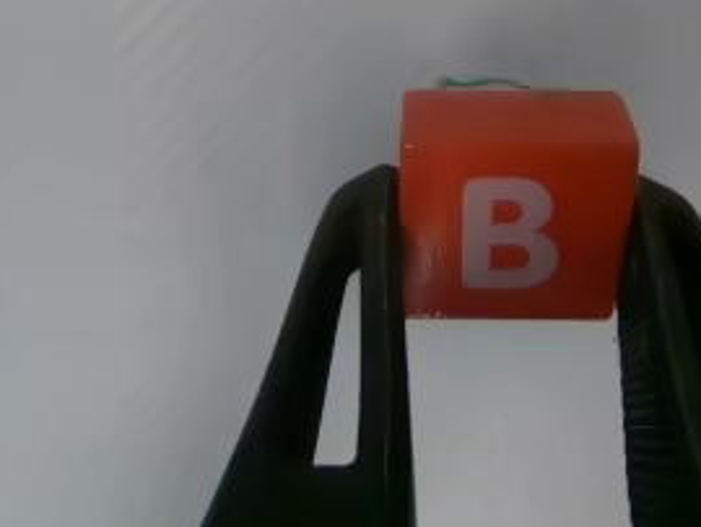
Q: What does the block @ <517, 157> measure across?
A: ~0.030 m
Q: How far off is the block @ <517, 157> from whoever took this picture?
A: ~0.105 m
